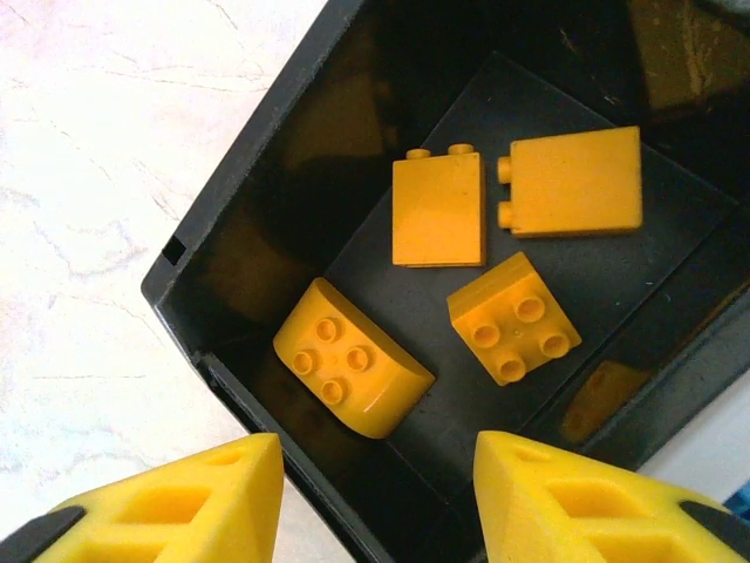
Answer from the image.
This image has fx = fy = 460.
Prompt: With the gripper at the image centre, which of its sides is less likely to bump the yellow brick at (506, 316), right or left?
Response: left

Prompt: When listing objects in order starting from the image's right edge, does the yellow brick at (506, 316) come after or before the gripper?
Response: before

